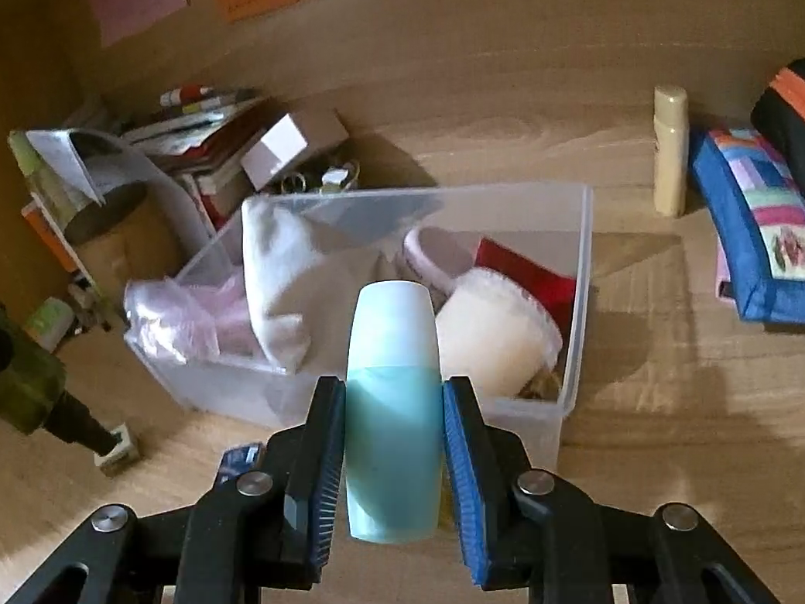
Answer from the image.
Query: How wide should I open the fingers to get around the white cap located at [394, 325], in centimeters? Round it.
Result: approximately 2 centimeters
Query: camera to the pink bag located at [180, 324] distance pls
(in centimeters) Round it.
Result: approximately 22 centimeters
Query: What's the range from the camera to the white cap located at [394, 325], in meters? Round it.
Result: approximately 0.12 meters
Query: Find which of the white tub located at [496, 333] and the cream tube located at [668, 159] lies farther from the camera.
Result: the cream tube
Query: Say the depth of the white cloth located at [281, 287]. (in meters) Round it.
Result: approximately 0.20 meters
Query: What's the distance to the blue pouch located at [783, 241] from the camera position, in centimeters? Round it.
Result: approximately 20 centimeters
